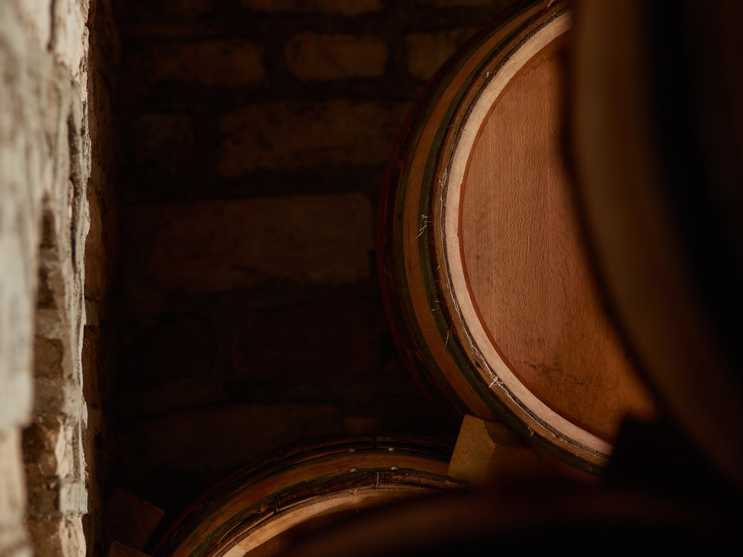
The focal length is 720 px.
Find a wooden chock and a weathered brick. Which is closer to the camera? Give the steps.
Wooden chock: at (490, 453), depth ≈ 74.9 cm
Weathered brick: at (251, 244), depth ≈ 111.3 cm
Compare the depths: 74.9 < 111.3
Closer: wooden chock
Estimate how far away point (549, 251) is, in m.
0.787
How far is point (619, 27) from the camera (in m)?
0.465
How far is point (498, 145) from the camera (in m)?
0.773
